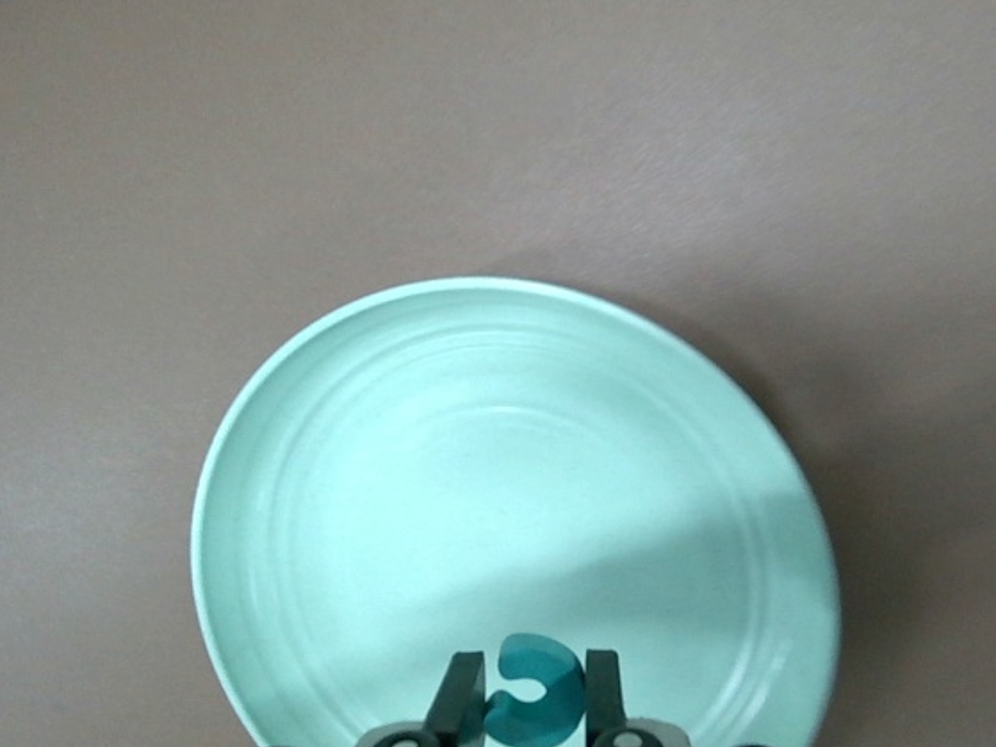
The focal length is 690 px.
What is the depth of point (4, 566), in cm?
26.4
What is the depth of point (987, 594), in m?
0.199
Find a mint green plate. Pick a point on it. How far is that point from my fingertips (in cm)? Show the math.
Where the fingertips would meet: pixel (532, 691), depth ≈ 16.4 cm
Mint green plate: pixel (469, 462), depth ≈ 21.0 cm
Forward = object depth − fingertip depth = 21.0 − 16.4 = 4.6 cm
Right of the fingertips ≈ -2.2 cm
Down from the fingertips ≈ -5.2 cm
Total distance = √(forward² + right² + down²) = √(4.6² + (-2.2)² + (-5.2)²) = 7.3 cm
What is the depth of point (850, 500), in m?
0.200
